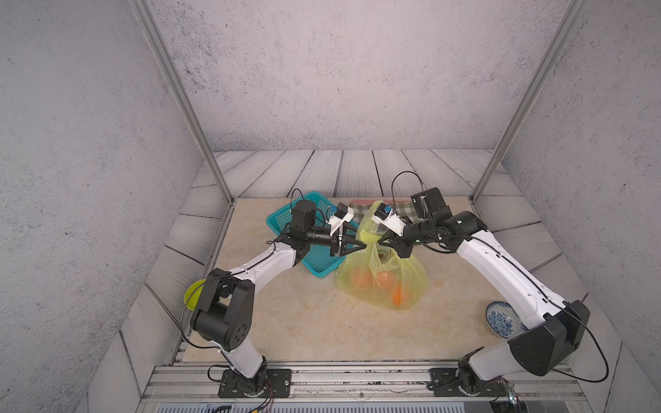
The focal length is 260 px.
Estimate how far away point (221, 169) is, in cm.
114.3
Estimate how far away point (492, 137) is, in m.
1.03
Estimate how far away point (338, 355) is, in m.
0.80
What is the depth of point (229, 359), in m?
0.55
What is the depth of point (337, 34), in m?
0.78
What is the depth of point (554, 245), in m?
0.82
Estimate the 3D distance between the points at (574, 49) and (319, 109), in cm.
77.5
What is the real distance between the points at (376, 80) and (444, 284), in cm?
75.3
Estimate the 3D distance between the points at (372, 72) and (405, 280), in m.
0.68
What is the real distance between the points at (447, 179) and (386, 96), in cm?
50.0
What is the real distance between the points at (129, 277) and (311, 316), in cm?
52.4
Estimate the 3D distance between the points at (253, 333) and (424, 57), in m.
1.04
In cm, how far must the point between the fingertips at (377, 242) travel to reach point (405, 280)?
14.9
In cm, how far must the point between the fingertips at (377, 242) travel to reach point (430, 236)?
17.6
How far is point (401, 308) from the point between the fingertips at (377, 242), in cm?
26.7
